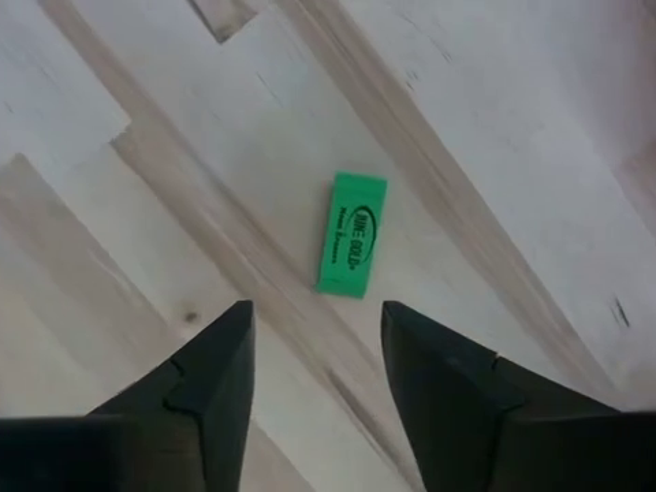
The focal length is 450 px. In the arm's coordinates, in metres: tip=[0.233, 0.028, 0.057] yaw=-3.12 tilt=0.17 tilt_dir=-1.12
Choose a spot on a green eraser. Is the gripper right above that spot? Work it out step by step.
Green eraser: pixel (350, 234)
Where the gripper would land: (327, 257)
Error right in the image ≈ 0.008 m
Error up in the image ≈ 0.009 m
Image right, in the arm's axes = (cos(yaw), sin(yaw)) = (cos(-3.12), sin(-3.12)) = (-1.000, -0.022)
Image up, in the arm's axes = (-sin(yaw), cos(yaw)) = (0.022, -1.000)
Move = error right × image right + error up × image up = 0.008 × (-1.000, -0.022) + 0.009 × (0.022, -1.000) = (-0.008, -0.009) m
New position = tip + move = (0.233, 0.028) + (-0.008, -0.009) = (0.225, 0.019) m
Length of the move = √((-0.008)² + (-0.009)²) = 0.012 m
Lined up (within 0.02 m)? 0.012 < 0.02, so yes
